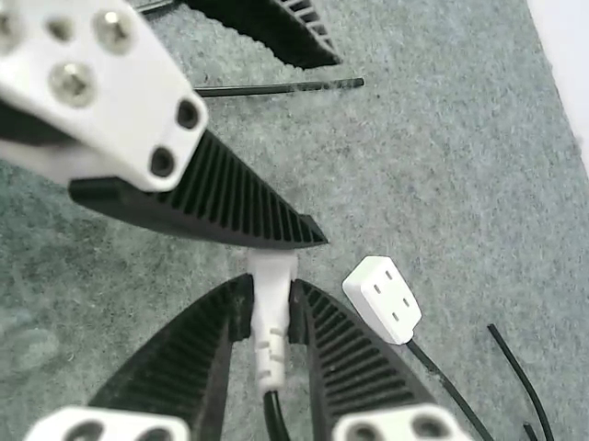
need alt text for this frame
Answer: Black ribbed gripper fingers hold a white connector on a black cable above a mottled surface, with another white connector lying nearby.
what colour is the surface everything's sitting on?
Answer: Mottled grey-green
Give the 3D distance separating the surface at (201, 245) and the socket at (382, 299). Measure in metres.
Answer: 0.107
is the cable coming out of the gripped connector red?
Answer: No, it's black
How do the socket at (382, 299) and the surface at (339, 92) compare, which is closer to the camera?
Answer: socket at (382, 299)
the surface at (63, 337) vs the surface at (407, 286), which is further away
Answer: surface at (407, 286)
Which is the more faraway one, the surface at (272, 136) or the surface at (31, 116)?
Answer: surface at (272, 136)
